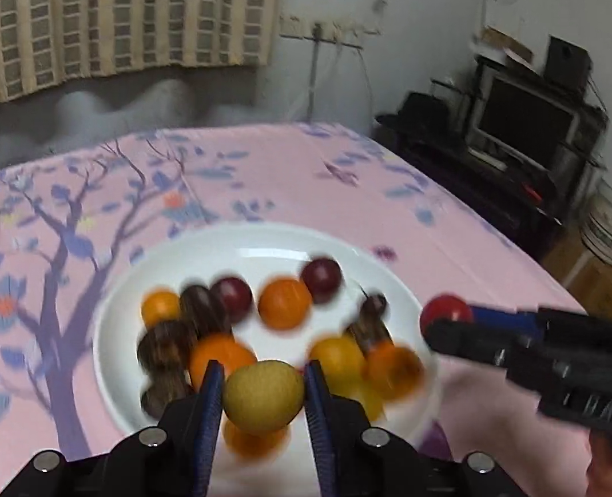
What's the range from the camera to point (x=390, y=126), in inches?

Approx. 48.1 inches.

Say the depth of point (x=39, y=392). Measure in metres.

Approx. 0.186 metres.

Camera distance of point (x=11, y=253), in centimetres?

Approx. 28.3 centimetres.

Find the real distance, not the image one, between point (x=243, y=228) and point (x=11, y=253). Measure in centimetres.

Approx. 26.2 centimetres.

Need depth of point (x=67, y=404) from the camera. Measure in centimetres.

Approx. 18.5 centimetres.

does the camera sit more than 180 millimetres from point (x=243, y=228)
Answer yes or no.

Yes.

